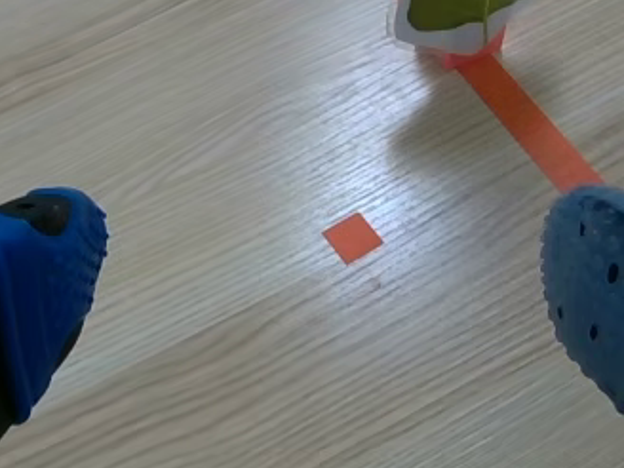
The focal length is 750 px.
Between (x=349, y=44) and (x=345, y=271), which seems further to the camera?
(x=349, y=44)

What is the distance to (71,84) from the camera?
1.289ft

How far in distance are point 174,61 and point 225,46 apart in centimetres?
2.9

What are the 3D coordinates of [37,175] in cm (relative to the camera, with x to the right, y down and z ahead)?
(-14.0, -2.9, 37.0)

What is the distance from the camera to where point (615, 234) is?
108 mm

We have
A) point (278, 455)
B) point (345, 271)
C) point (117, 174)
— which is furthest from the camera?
point (117, 174)

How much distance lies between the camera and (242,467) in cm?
30.4

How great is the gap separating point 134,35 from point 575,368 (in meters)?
0.279

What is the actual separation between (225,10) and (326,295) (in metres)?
0.177

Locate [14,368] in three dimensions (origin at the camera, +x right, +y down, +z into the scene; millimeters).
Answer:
(-41, 19, 102)

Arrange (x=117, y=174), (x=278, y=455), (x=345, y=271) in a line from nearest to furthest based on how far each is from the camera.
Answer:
(x=278, y=455)
(x=345, y=271)
(x=117, y=174)

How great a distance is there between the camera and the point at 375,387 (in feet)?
1.030

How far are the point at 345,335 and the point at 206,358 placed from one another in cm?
6.1

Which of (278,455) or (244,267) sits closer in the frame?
(278,455)

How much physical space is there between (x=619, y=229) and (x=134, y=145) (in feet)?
0.988

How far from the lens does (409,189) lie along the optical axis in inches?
13.84

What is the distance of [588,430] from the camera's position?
30.1 cm

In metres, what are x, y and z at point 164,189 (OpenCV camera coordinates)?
(-0.072, -0.022, 0.361)

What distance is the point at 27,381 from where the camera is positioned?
10.6 cm

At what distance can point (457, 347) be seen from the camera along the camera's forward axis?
0.319m

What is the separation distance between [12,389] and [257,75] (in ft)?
0.989

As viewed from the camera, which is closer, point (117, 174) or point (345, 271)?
point (345, 271)

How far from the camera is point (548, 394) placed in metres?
0.308
